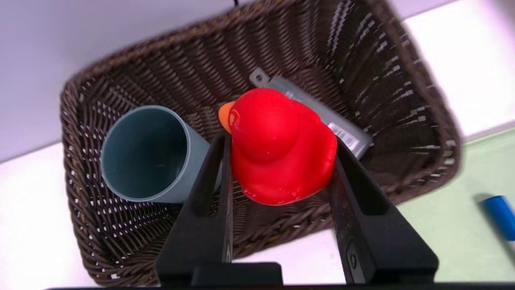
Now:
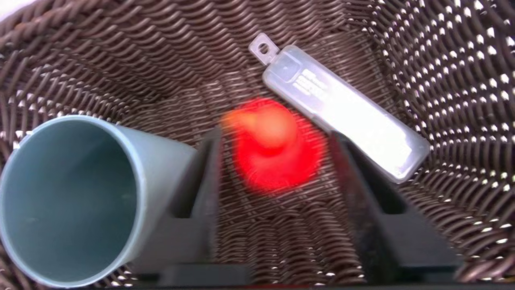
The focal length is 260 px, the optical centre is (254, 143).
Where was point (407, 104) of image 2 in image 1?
[358, 113]
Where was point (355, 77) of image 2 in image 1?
[323, 97]
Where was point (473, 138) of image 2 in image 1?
[394, 129]
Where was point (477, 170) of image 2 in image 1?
[398, 149]
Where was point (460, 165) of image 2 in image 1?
[390, 148]
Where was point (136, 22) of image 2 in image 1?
[179, 59]
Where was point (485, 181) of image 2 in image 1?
[400, 153]
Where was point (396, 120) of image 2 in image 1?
[350, 123]
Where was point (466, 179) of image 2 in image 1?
[395, 155]
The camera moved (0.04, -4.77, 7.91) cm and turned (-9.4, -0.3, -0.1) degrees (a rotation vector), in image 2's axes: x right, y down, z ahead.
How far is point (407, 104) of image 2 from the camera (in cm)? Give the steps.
Same point in image 1: (358, 113)
Lens distortion: small
Corrected for the turn = (358, 113) rotated by (9.4, 0.3, 0.1) degrees = (363, 69)
Disparity in x = 363 - 407 = -44 px
Pixels from centre = 363 - 254 = 109 px
Depth = (focal length * move right - pixels from centre * move ahead) / disparity = (260 * 0.04 - 109 * 7.91) / (-44) = (10.4 - 862.19) / (-44) = -851.79 / (-44) = 19.4 cm
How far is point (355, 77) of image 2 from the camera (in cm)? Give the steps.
Same point in image 1: (323, 97)
Lens distortion: small
Corrected for the turn = (323, 97) rotated by (9.4, 0.3, 0.1) degrees = (328, 51)
Disparity in x = 328 - 355 = -27 px
Pixels from centre = 328 - 254 = 74 px
Depth = (focal length * move right - pixels from centre * move ahead) / disparity = (260 * 0.04 - 74 * 7.91) / (-27) = (10.4 - 585.34) / (-27) = -574.94 / (-27) = 21.3 cm
